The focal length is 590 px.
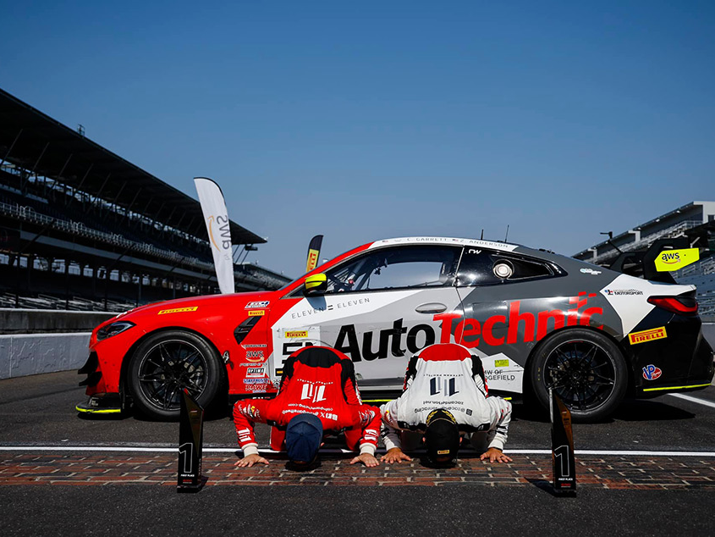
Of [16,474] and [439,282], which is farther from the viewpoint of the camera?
[439,282]

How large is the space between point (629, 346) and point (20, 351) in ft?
29.6

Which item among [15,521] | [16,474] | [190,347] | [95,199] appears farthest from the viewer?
[95,199]

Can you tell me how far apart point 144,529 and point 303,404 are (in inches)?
53.1

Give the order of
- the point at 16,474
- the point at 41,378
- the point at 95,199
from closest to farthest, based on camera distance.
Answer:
the point at 16,474 < the point at 41,378 < the point at 95,199

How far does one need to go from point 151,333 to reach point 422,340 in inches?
95.7

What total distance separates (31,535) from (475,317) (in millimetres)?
3626

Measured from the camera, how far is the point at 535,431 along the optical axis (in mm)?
4912

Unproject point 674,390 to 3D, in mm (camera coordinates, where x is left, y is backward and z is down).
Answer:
(-2744, -5081, 1058)

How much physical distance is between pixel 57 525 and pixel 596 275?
181 inches

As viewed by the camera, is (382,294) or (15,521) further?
(382,294)

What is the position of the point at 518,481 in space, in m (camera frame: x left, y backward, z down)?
(-0.94, -3.46, 1.25)

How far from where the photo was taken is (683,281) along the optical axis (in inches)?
1837

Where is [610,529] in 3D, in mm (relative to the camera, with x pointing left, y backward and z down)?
(-1147, -2671, 1184)

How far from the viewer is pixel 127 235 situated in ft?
160

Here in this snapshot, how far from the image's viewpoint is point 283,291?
5.49m

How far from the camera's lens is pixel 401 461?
398 centimetres

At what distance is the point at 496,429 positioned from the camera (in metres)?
4.01

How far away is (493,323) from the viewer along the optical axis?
17.0ft

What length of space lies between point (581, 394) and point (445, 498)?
2.46 meters

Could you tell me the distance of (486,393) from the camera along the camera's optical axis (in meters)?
4.07

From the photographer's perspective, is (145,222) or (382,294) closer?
(382,294)

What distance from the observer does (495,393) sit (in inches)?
202
